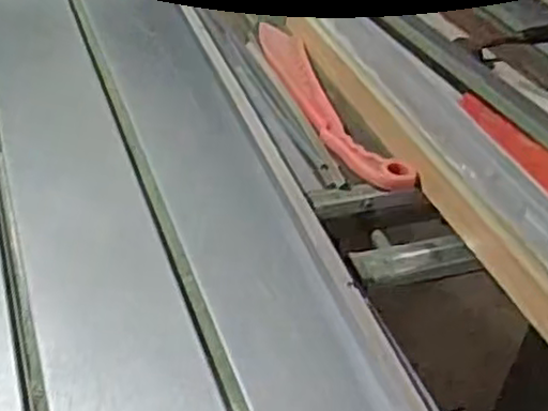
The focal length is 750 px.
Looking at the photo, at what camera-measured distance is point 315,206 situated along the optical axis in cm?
76.5

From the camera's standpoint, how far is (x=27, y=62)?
91.9cm

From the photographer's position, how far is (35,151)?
2.602 feet

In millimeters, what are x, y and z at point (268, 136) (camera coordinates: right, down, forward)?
(-6, -76, 829)

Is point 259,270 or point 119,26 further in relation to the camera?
point 119,26

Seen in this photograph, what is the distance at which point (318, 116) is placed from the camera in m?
0.857

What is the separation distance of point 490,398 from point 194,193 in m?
0.855

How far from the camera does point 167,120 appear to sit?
0.850 m

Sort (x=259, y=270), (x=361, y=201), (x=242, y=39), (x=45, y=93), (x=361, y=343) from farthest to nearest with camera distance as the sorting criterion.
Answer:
(x=242, y=39), (x=45, y=93), (x=361, y=201), (x=259, y=270), (x=361, y=343)

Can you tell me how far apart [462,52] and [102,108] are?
41.0cm

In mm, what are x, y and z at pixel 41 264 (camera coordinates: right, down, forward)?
(-207, 53, 675)

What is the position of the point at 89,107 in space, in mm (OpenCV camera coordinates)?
(-208, -111, 856)

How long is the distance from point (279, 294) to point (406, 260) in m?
0.180

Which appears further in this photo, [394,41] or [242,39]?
[242,39]

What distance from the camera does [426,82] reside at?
84.0cm

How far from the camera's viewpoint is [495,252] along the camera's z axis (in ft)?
2.310

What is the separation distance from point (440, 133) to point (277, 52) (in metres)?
0.272

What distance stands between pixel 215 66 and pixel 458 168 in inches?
13.27

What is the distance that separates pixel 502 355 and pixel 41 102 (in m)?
0.928

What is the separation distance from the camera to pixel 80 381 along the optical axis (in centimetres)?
58.6

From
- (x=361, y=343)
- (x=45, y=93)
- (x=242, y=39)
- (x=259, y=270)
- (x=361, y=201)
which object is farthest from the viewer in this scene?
(x=242, y=39)

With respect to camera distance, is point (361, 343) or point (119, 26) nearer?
point (361, 343)

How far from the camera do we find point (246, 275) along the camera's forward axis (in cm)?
68.2
